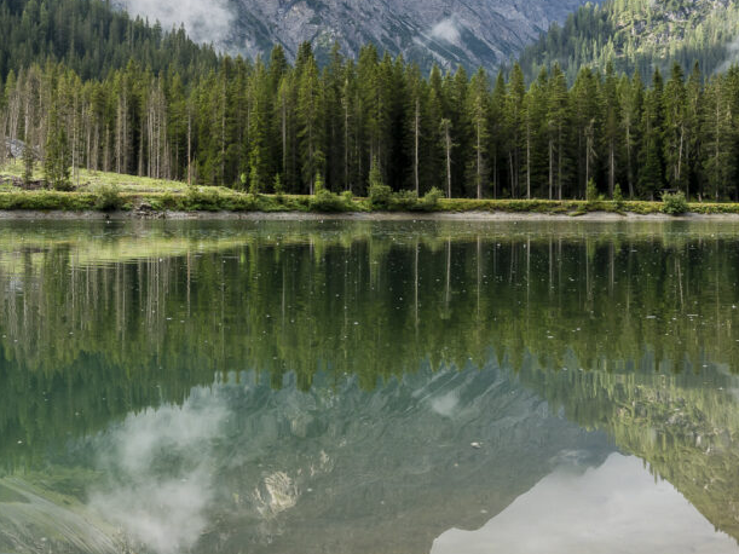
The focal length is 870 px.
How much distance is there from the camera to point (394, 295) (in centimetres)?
3066

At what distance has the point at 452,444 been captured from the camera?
13190 mm

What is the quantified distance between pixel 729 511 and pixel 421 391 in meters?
6.65

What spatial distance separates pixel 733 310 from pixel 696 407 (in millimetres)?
13495

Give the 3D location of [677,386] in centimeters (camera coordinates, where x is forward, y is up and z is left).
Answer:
(1700, -197, -561)

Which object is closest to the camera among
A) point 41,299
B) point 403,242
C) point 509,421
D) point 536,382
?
point 509,421

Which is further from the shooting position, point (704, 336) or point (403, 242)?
point (403, 242)

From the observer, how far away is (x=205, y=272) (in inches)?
1456

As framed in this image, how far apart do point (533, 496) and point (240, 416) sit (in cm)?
523

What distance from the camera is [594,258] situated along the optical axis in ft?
160

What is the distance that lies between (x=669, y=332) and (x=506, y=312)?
486 centimetres

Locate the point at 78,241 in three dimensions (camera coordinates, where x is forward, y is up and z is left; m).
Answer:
(56.17, 2.30, 19.33)

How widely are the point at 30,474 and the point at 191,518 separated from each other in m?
2.82

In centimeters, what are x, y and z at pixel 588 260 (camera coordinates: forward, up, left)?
(4700, 94, -1127)

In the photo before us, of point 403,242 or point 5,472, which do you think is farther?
point 403,242

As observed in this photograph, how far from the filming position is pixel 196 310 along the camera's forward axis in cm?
2580

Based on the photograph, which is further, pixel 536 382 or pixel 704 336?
pixel 704 336

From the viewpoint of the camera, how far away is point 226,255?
46480mm

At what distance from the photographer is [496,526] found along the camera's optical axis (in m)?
10.1

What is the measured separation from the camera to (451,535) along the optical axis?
9768 millimetres

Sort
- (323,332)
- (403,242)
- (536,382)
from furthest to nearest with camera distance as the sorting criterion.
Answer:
(403,242) > (323,332) > (536,382)

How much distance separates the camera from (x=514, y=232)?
76345 millimetres

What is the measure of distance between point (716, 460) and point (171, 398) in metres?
8.68
